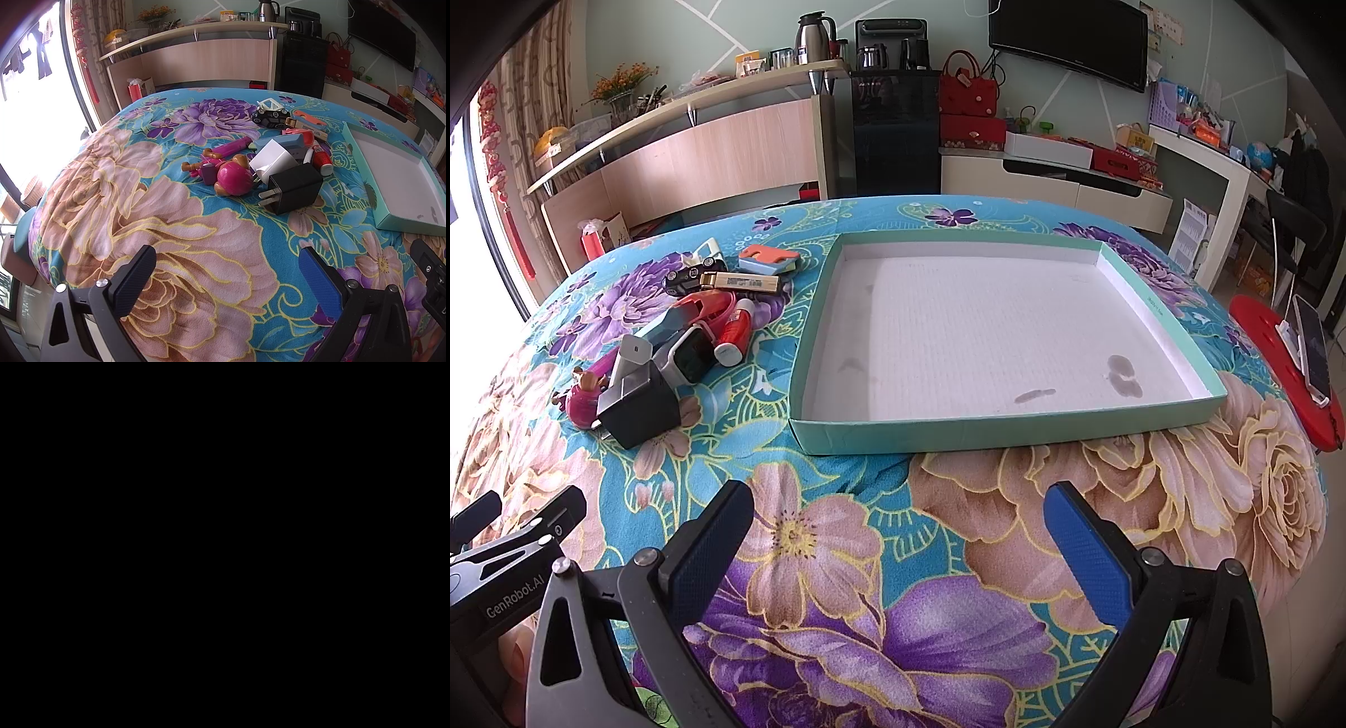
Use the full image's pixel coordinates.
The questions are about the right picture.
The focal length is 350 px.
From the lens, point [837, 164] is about 1301 mm away.
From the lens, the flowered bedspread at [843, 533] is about 156 mm away.
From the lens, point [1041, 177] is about 1197 mm away.
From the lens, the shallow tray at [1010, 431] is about 172 mm away.
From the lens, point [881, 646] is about 117 mm away.
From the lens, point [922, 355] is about 237 mm away.
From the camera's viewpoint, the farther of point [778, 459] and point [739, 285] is point [739, 285].
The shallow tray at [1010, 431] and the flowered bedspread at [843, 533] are 100 mm apart.
